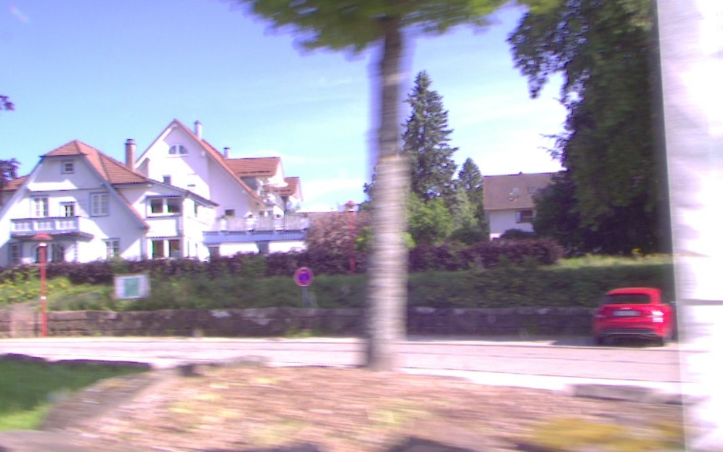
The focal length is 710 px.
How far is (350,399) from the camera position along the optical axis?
4.56 m

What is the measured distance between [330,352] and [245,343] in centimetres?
455

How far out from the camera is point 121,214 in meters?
45.9

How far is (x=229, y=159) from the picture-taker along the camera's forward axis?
223 ft

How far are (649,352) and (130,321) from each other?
718 inches

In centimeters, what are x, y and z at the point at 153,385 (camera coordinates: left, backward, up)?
(164, -571, -122)

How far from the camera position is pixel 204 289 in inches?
1108

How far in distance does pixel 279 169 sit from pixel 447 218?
16.7 metres

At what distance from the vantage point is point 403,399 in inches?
179

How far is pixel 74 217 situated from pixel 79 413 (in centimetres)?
4181

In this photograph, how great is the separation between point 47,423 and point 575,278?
910 inches

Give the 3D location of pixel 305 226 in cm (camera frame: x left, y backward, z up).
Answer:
(353, -4723, -3)

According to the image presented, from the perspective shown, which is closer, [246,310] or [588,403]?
[588,403]

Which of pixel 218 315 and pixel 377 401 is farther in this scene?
pixel 218 315

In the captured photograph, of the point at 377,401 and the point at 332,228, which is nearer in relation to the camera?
the point at 377,401

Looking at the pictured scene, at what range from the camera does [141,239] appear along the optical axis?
149 ft

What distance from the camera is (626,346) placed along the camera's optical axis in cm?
1737

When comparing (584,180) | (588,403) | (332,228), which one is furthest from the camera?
(332,228)

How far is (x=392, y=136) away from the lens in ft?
19.7

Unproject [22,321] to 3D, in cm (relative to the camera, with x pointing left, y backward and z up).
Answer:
(1201, -2626, -333)

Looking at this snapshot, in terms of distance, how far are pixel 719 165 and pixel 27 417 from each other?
5.74 m

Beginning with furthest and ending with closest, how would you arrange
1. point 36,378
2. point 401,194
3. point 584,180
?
1. point 584,180
2. point 36,378
3. point 401,194

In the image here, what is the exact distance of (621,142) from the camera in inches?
918
